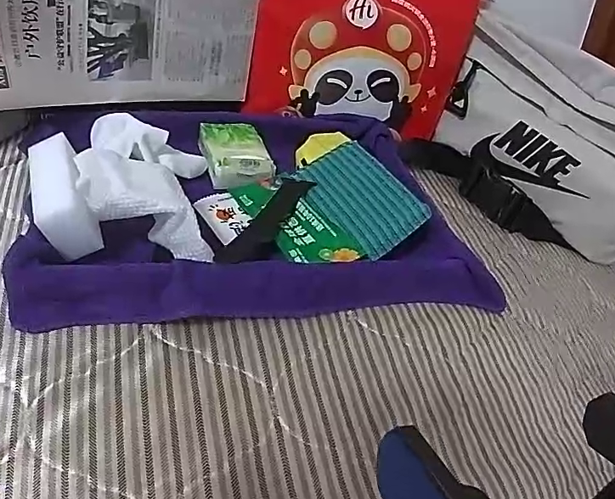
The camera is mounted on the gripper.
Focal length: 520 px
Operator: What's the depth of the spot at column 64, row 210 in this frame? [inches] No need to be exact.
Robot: about 12 inches
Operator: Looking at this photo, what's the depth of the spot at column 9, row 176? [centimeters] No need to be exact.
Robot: about 41 centimeters
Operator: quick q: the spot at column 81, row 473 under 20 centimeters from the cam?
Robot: no
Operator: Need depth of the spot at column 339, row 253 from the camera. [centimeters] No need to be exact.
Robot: about 39 centimeters
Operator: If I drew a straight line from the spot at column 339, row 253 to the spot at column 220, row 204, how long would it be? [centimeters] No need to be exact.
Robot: about 11 centimeters
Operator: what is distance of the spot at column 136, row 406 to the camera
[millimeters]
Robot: about 288 millimeters
